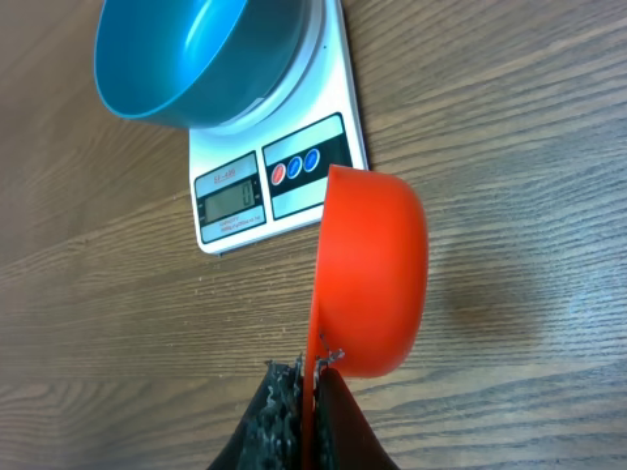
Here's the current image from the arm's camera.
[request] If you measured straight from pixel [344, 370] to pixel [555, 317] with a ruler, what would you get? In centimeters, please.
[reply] I get 14.3 centimeters.
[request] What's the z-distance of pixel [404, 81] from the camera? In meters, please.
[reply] Roughly 0.274 meters.
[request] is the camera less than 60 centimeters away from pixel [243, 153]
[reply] yep
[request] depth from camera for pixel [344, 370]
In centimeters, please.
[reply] 10.9 centimeters or so.
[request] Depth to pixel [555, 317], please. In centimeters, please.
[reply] Roughly 20.2 centimeters from the viewpoint.
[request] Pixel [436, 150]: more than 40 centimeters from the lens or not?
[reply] nope
